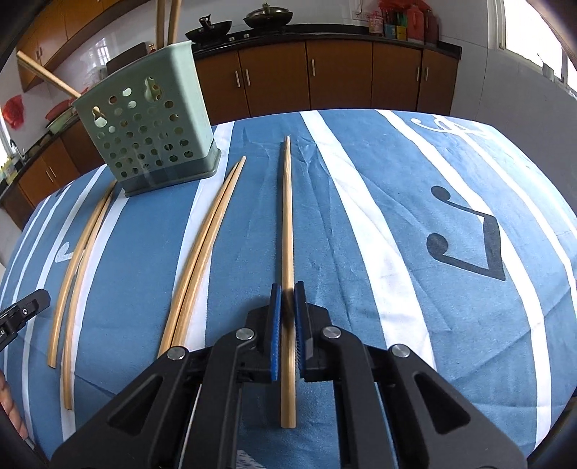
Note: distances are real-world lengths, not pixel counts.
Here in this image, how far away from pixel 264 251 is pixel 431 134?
0.306 m

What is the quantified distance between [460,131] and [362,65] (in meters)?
1.143

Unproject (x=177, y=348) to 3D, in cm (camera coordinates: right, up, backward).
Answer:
(-4.1, -4.2, -6.7)

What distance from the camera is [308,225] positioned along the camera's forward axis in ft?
0.546

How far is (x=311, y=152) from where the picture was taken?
0.768 feet

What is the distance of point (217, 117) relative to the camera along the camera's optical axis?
1212mm

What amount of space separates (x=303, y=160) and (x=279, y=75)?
119.5 cm

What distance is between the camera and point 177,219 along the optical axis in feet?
0.612

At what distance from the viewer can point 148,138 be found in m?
0.175

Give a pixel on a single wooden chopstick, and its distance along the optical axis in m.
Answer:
(287, 217), 0.167 m

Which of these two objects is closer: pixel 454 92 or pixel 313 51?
pixel 313 51

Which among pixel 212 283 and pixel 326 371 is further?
pixel 212 283

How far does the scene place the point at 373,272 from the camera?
0.136m

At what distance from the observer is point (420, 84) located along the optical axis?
3.587 ft

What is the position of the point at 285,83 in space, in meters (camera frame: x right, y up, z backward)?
(-0.015, 0.898, -1.105)

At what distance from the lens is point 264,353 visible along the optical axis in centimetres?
7.3

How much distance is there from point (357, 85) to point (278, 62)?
519mm

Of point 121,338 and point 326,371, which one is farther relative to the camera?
point 121,338
